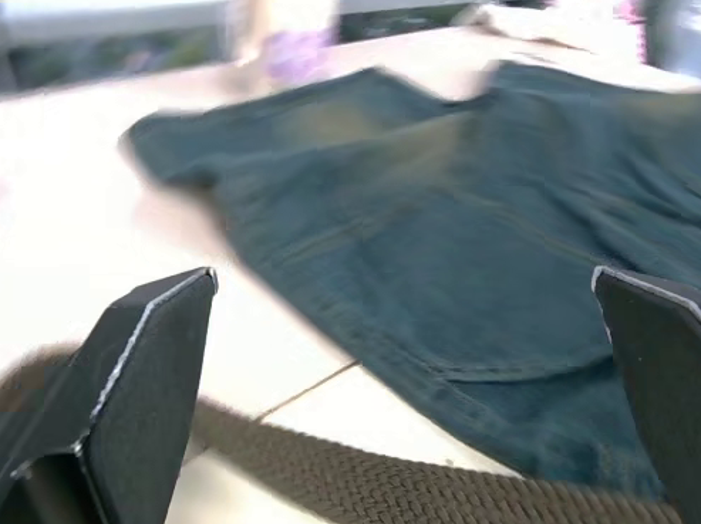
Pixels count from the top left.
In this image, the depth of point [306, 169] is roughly thirty-six centimetres.
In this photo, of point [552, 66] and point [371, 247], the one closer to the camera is point [371, 247].
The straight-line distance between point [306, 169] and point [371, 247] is eight centimetres.
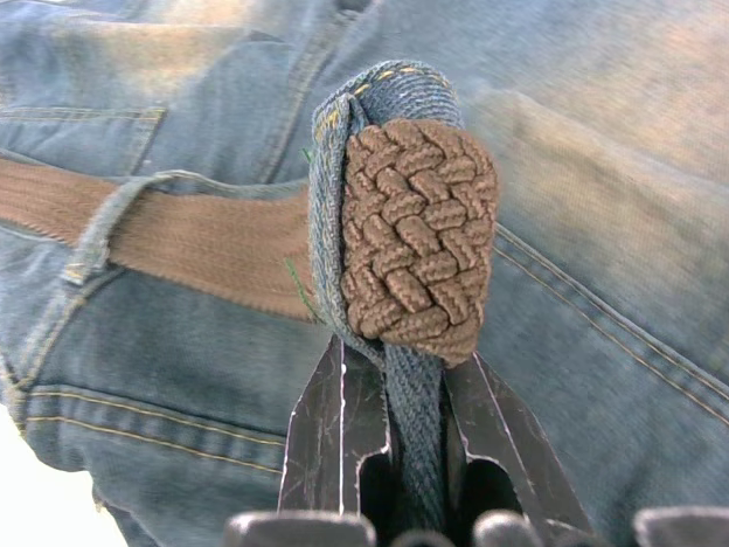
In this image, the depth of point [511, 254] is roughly fifteen centimetres.
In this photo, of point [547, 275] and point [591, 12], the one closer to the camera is point [547, 275].
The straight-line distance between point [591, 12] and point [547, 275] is twelve centimetres.
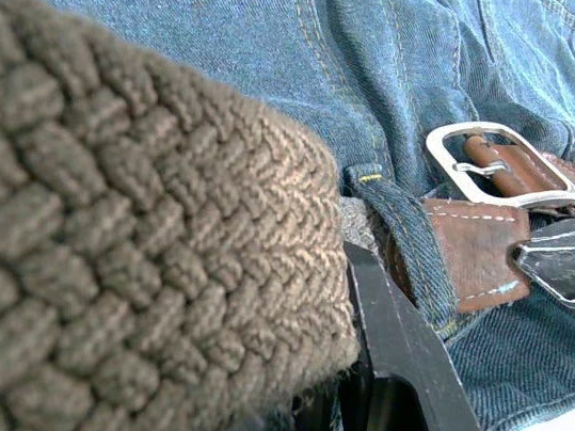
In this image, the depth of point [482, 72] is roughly twenty centimetres.
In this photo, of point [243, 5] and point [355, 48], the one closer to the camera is point [243, 5].
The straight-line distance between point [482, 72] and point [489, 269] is twelve centimetres.
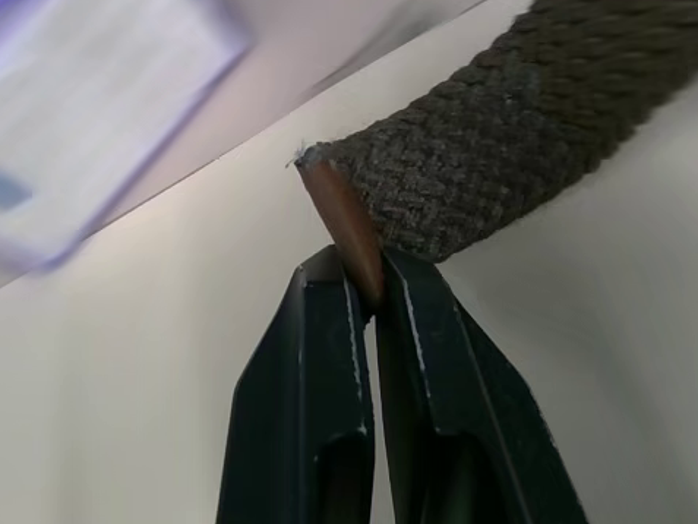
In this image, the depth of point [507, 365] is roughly seven centimetres.
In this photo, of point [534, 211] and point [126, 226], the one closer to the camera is point [534, 211].
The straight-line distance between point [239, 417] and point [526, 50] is eight centimetres.
